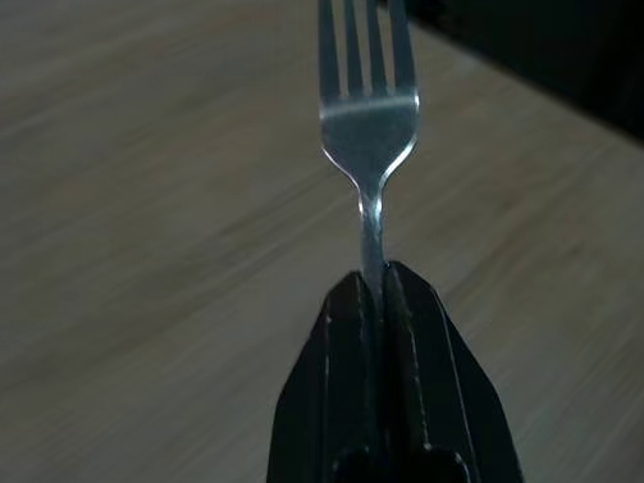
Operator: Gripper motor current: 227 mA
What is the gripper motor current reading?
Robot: The gripper motor current is 227 mA.
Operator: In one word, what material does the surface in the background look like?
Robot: Wood
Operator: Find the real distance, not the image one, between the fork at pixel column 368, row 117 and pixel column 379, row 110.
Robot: They're about 0.003 metres apart.
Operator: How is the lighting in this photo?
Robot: The lighting is dim, so the photo looks quite dark.
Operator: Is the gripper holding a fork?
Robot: Yes, it's holding a fork.
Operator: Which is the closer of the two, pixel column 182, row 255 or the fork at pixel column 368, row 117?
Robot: It looks like the fork at pixel column 368, row 117 is nearer.
